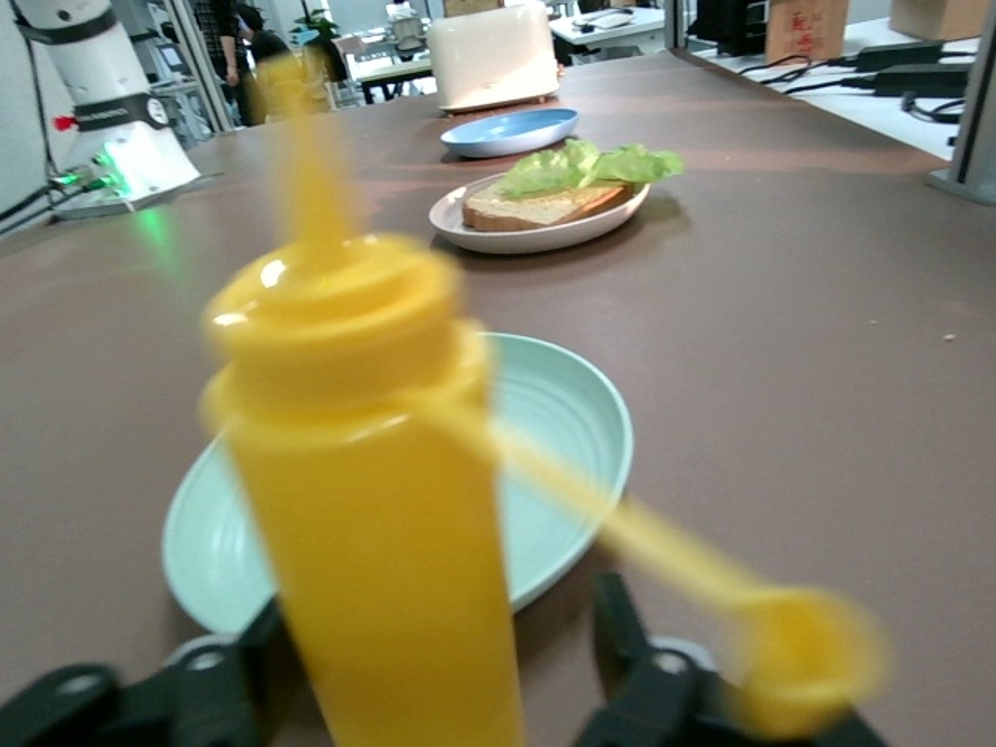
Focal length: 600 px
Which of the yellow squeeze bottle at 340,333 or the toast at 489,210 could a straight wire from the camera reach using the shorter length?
the yellow squeeze bottle
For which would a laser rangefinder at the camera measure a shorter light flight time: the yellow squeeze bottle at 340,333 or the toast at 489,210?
the yellow squeeze bottle
